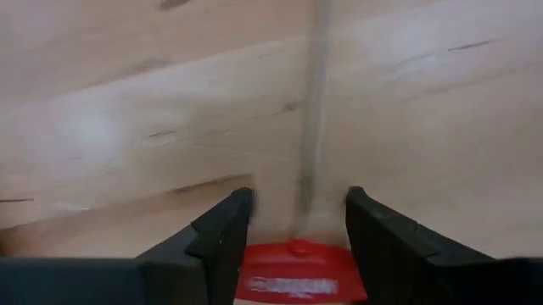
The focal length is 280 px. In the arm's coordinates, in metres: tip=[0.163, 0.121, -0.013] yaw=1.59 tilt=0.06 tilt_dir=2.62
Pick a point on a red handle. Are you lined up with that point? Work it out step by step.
Red handle: at (297, 270)
Spot straight below the gripper: (298, 202)
Gap right in the image ~ -0.001 m
Gap up in the image ~ -0.022 m
Image right, in the arm's axes = (cos(yaw), sin(yaw)) = (cos(1.59), sin(1.59)) = (-0.019, 1.000)
Image up, in the arm's axes = (-sin(yaw), cos(yaw)) = (-1.000, -0.019)
Move = gap right * image right + gap up * image up = -0.001 * (-0.019, 1.000) + (-0.022) * (-1.000, -0.019) = (0.022, -0.001) m
Target = tip + move = (0.163, 0.121) + (0.022, -0.001) = (0.185, 0.120) m
Distance to move = sqrt(0.022**2 + (-0.001)**2) = 0.022 m
Lined up (within 0.02 m)? 0.022 >= 0.02, so no
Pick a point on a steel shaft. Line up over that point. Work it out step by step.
Steel shaft: at (311, 127)
Spot straight below the gripper: (298, 202)
Gap right in the image ~ 0.003 m
Gap up in the image ~ 0.031 m
Image right, in the arm's axes = (cos(yaw), sin(yaw)) = (cos(1.59), sin(1.59)) = (-0.019, 1.000)
Image up, in the arm's axes = (-sin(yaw), cos(yaw)) = (-1.000, -0.019)
Move = gap right * image right + gap up * image up = 0.003 * (-0.019, 1.000) + 0.031 * (-1.000, -0.019) = (-0.031, 0.002) m
Target = tip + move = (0.163, 0.121) + (-0.031, 0.002) = (0.132, 0.123) m
Distance to move = sqrt((-0.031)**2 + 0.002**2) = 0.031 m
Lined up already (within 0.02 m)? 0.031 >= 0.02, so no
